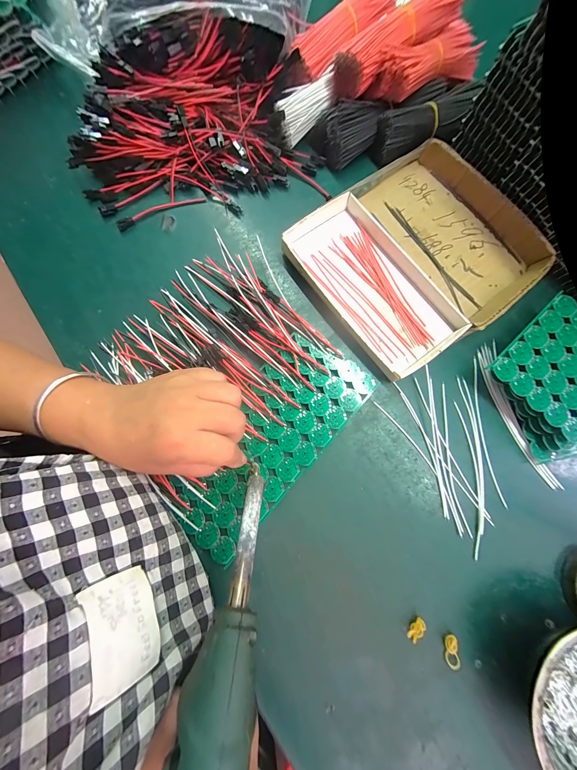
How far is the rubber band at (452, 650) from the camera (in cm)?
22.6
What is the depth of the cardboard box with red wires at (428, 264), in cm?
28.1
